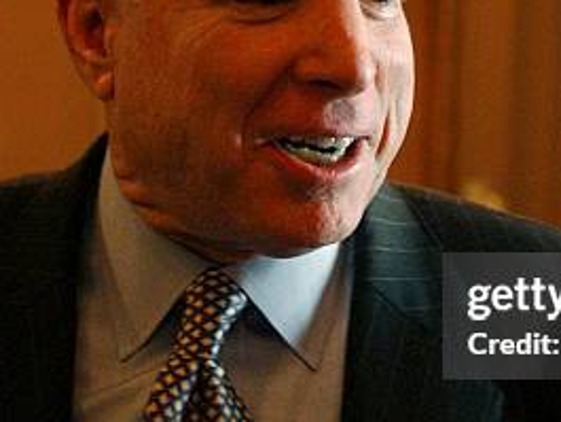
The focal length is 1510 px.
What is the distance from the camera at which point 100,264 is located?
0.91 metres

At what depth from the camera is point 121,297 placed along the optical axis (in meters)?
0.89

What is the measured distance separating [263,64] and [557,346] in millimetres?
234

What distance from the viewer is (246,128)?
816 mm

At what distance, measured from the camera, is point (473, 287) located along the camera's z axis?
89cm

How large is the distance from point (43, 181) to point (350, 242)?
193 mm

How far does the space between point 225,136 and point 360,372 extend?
157mm

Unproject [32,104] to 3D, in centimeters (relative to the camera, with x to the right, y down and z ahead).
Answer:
(-15, -7, 94)

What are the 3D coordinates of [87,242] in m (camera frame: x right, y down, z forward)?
(-0.12, 0.02, 0.92)

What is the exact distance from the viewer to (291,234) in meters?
0.82

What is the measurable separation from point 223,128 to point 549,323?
0.71ft

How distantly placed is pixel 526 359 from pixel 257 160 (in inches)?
7.5

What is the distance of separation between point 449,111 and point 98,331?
0.88ft

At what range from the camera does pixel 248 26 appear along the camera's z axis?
0.80 m

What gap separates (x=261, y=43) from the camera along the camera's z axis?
0.80 metres

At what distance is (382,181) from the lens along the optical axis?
0.87 meters

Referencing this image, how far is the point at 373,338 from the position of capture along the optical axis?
871mm

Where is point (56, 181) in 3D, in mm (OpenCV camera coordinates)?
(-137, -18, 927)
